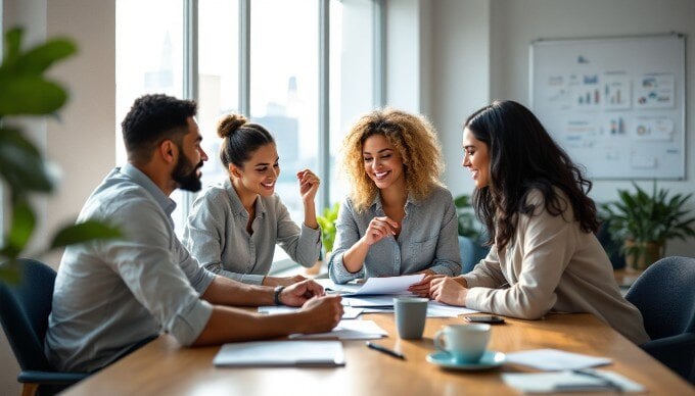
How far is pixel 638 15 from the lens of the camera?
6.04 meters

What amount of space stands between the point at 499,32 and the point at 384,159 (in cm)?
347

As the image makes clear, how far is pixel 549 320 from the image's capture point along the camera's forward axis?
2.15 metres

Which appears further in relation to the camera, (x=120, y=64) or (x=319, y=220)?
(x=319, y=220)

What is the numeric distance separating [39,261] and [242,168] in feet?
2.89

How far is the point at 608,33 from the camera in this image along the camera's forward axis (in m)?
6.10

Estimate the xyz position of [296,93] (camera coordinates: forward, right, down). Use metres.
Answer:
(4.80, -0.29, -0.60)

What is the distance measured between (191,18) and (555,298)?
1988 millimetres

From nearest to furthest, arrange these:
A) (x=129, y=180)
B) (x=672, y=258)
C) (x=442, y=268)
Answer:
(x=129, y=180) < (x=672, y=258) < (x=442, y=268)

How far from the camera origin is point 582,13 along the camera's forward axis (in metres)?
6.14

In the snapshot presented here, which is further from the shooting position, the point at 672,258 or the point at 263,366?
the point at 672,258

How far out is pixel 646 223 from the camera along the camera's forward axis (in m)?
5.61

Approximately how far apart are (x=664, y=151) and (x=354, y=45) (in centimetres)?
235

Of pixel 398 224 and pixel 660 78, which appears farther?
pixel 660 78

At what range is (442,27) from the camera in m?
6.18

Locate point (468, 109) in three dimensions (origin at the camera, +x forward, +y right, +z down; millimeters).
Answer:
(6066, 874, -638)

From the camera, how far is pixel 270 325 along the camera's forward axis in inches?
72.9

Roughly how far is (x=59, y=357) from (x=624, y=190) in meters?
4.87

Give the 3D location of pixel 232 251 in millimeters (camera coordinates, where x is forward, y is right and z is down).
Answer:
(2871, -393, 183)

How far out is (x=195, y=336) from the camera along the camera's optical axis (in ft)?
5.85

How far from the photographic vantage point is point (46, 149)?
2.30 m

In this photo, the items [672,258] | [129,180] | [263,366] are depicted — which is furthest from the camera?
[672,258]

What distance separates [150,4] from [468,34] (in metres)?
3.36
